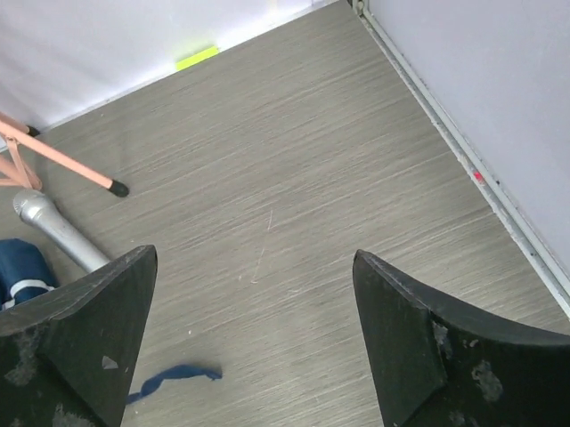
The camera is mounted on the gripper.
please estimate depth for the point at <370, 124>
20.2in.
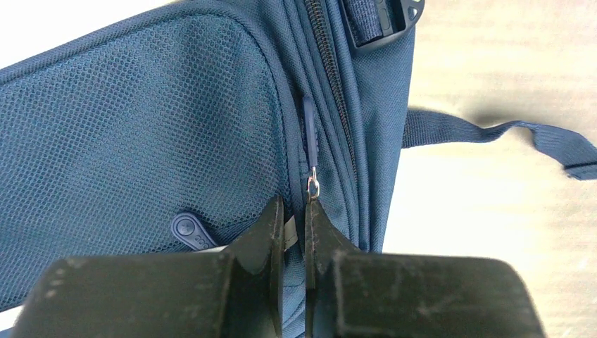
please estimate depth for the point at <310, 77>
5.2in.
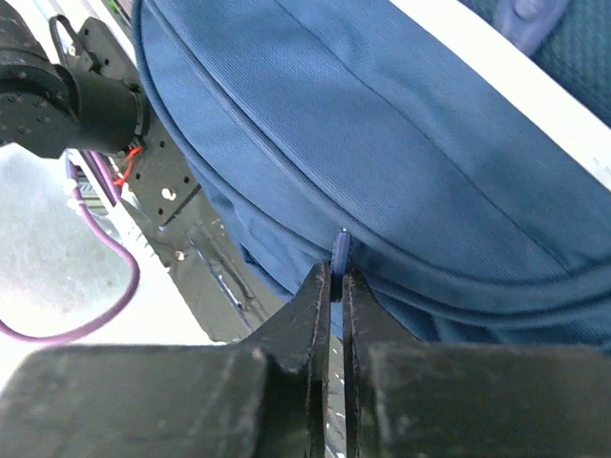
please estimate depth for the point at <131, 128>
14.1in.
